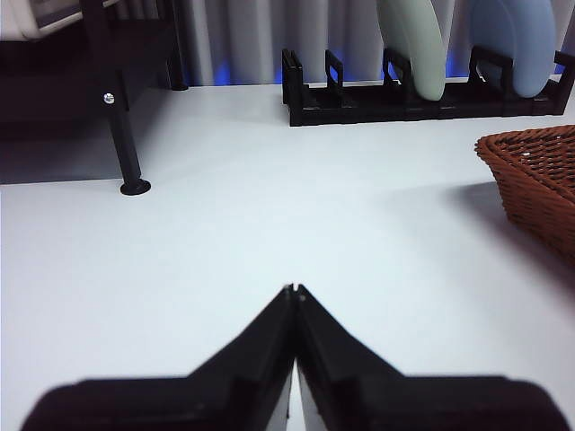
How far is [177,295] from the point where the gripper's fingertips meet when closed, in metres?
0.18

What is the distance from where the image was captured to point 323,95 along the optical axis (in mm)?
616

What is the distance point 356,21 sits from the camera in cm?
73.5

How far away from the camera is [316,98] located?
0.60 metres

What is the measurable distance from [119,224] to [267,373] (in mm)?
323

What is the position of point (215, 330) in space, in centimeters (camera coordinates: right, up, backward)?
(-5.1, -7.4, -26.3)

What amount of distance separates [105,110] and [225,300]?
0.20m

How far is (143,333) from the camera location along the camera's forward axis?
0.26m

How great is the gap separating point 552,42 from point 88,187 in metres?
0.57

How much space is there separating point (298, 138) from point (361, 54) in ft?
1.06

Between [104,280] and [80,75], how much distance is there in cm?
17.2

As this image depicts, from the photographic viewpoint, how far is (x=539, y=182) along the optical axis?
293mm

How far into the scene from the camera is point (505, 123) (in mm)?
576

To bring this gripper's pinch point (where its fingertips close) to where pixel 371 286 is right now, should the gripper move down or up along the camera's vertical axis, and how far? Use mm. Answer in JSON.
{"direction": "down", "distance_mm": 25}

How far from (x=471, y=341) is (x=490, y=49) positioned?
514 millimetres

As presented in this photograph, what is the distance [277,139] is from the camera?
529mm

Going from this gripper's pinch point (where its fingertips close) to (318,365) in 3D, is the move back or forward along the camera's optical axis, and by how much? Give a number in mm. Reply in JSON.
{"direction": "back", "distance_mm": 49}

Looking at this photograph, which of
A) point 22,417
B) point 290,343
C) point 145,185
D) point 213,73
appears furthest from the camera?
point 213,73

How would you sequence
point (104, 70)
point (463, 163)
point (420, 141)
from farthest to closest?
point (420, 141) → point (463, 163) → point (104, 70)

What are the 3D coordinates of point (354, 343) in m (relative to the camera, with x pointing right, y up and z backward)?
(0.013, -0.028, -0.091)

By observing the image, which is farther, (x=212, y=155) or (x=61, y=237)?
(x=212, y=155)

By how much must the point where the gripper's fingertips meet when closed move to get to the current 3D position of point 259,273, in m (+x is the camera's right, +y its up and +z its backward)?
(-0.027, -0.017, -0.176)

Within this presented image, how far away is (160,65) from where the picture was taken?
1.739 ft

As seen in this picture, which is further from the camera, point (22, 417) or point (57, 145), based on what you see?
point (57, 145)

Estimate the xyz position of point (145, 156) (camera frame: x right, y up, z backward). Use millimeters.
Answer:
(-176, 70, -482)

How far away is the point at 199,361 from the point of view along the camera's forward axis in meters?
0.24
